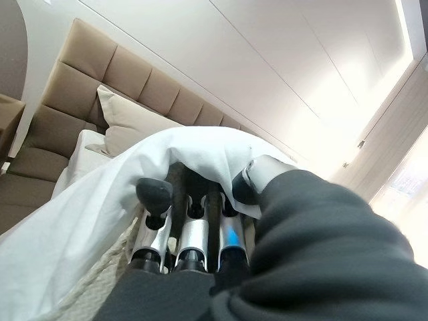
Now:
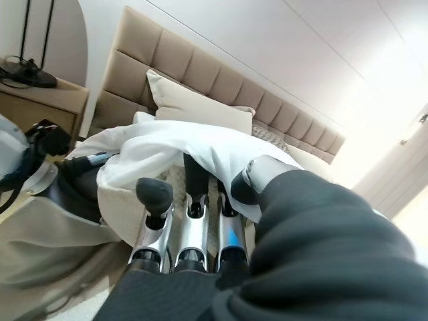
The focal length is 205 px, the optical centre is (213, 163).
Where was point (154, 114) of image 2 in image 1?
[104, 132]
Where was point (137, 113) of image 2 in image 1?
[83, 131]
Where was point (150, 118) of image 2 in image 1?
[98, 137]
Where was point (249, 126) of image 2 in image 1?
hidden
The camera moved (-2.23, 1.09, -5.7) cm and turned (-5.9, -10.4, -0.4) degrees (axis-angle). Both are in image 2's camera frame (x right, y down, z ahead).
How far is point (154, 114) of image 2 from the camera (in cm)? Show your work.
In image 1: (104, 132)
Lens distortion: small
Corrected for the turn = (104, 132) rotated by (5.9, 10.4, 0.4) degrees = (147, 113)
Shift in x = 147 - 154 = -7 px, too small to triangulate
Estimated depth ≈ 124.7 cm
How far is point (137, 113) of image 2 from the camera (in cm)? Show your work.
In image 1: (83, 131)
Lens distortion: small
Corrected for the turn = (83, 131) rotated by (5.9, 10.4, 0.4) degrees = (129, 112)
Shift in x = 129 - 137 = -8 px, too small to triangulate
Estimated depth ≈ 110.0 cm
